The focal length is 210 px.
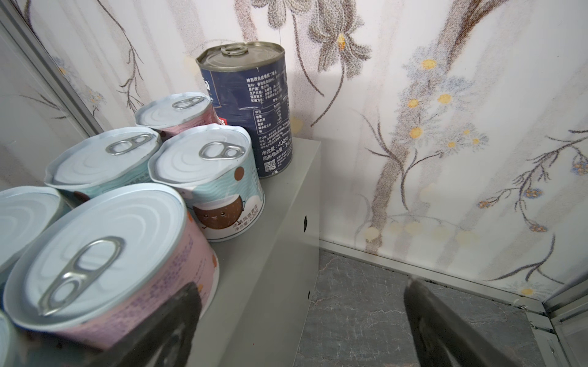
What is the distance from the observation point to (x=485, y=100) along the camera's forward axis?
0.955ft

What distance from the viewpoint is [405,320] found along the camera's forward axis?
0.427 metres

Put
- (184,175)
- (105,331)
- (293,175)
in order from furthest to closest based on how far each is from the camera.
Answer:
(293,175) → (184,175) → (105,331)

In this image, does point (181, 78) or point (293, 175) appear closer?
point (293, 175)

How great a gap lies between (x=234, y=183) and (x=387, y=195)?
37.3 centimetres

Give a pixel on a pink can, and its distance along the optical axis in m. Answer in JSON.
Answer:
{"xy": [111, 254], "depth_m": 0.103}

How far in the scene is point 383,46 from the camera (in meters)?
0.292

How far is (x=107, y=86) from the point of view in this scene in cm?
50.3

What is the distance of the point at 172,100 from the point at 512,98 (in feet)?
1.419

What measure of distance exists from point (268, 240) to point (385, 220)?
385mm

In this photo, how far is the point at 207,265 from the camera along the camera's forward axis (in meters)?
0.135

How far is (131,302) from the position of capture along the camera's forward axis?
0.297 feet

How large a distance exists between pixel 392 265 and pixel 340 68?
1.474 feet

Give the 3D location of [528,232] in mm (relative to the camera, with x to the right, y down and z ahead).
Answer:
(425, 100, 388)

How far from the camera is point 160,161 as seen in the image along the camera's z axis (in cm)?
15.6

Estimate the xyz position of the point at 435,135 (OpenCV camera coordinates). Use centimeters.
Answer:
(22.0, -6.2, 34.2)

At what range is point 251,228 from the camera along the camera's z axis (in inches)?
7.11

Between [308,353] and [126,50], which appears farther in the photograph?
[126,50]
